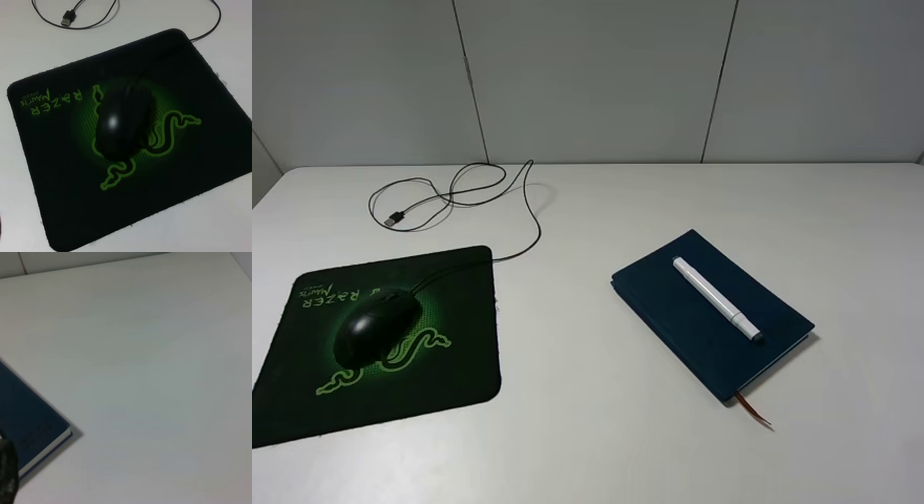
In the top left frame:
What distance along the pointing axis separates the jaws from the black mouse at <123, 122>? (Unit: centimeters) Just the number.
23.8
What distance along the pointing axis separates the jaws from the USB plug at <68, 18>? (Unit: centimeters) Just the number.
43.7
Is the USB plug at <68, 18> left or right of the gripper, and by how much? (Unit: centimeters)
8.0 to the left
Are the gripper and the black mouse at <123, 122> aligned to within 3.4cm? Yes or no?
no
